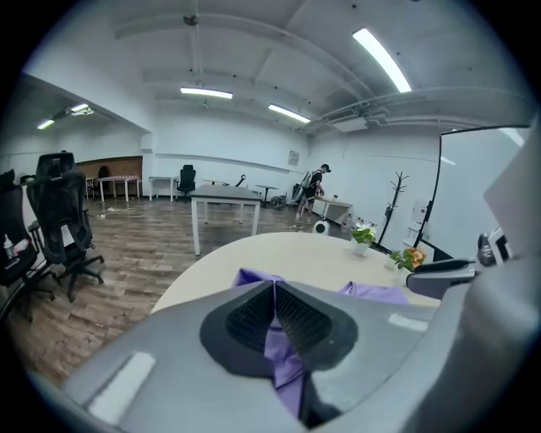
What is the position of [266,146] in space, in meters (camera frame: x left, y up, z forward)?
(0.206, 2.566, 4.207)

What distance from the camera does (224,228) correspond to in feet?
7.541

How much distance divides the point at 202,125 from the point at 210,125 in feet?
0.892

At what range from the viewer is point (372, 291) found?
0.287 metres

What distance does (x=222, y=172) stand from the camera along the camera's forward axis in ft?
13.332

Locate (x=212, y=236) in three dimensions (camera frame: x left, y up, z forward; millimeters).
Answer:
(970, -290, 1952)

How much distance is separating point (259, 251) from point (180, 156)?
466.5 centimetres

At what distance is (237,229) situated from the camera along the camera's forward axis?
7.803 ft

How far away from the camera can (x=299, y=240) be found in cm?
59.3

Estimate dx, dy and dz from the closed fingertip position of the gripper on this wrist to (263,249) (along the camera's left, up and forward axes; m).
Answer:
(0.042, -0.063, 0.356)

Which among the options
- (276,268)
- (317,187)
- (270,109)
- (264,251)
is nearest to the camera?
(276,268)

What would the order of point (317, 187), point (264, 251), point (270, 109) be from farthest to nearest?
1. point (270, 109)
2. point (317, 187)
3. point (264, 251)

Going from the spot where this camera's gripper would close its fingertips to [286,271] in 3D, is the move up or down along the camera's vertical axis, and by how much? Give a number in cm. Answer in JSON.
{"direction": "down", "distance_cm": 10.6}

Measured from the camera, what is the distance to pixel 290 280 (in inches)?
13.11

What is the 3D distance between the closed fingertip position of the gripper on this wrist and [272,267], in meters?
0.285

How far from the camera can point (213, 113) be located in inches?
125.87

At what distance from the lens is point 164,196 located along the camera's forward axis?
3.592 m

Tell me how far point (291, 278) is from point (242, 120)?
4.851 metres

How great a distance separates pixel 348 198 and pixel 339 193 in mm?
386

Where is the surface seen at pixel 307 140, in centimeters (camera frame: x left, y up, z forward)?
(-140.7, 315.2, 461.8)

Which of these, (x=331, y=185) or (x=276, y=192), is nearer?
(x=331, y=185)

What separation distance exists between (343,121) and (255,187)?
3468 mm

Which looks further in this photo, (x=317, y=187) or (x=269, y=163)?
(x=269, y=163)

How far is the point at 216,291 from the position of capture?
10.00 inches

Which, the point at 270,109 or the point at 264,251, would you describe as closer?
the point at 264,251

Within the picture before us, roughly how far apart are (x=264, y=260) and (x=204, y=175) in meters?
4.438

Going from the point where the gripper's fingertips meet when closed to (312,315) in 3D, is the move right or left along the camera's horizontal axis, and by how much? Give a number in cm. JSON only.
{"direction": "right", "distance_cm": 1.9}
